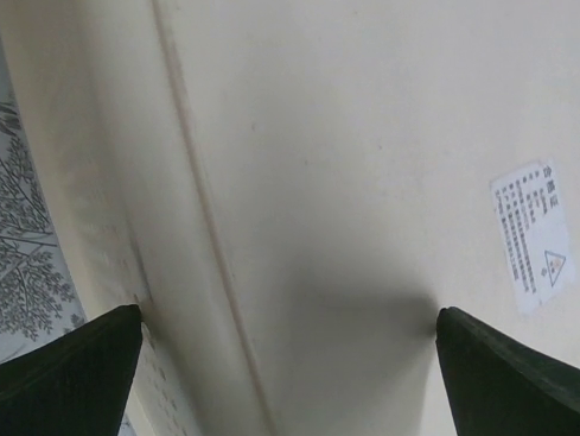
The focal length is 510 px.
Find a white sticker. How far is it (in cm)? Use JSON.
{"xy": [533, 235], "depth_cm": 16.5}
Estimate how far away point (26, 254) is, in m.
0.27
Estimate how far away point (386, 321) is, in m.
0.14
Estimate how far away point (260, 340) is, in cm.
11.9
